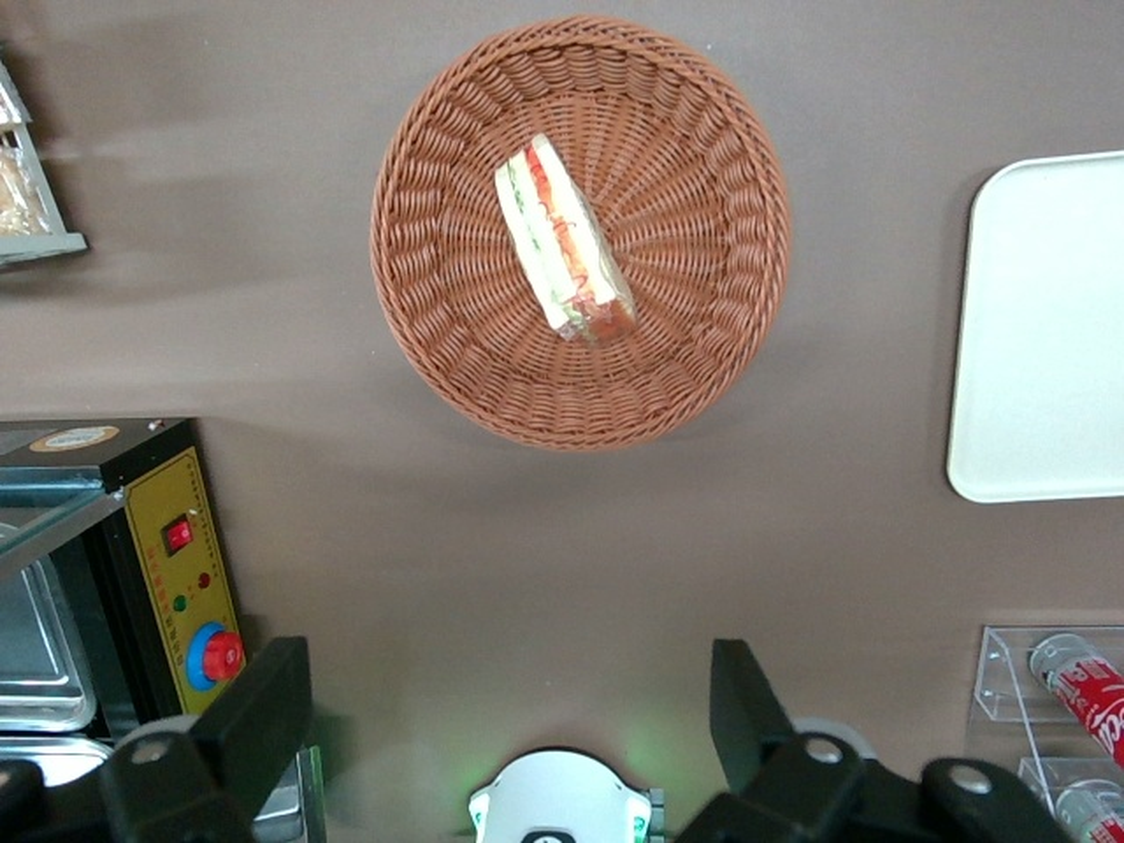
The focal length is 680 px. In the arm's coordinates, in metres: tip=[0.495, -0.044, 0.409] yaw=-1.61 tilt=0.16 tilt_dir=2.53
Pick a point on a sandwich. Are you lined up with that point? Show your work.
Sandwich: pixel (562, 237)
Where the gripper would land: (591, 347)
Error right in the image ≈ -0.014 m
Error up in the image ≈ 0.088 m
Image right, in the arm's axes = (cos(yaw), sin(yaw)) = (cos(-1.61), sin(-1.61)) = (-0.039, -0.999)
Image up, in the arm's axes = (-sin(yaw), cos(yaw)) = (0.999, -0.039)
Move = error right × image right + error up × image up = -0.014 × (-0.039, -0.999) + 0.088 × (0.999, -0.039) = (0.088, 0.011) m
Target = tip + move = (0.495, -0.044) + (0.088, 0.011) = (0.583, -0.033) m
Distance to move = √(0.088² + 0.011²) = 0.089 m
Lined up (within 0.02 m)? 0.089 ≥ 0.02, so no
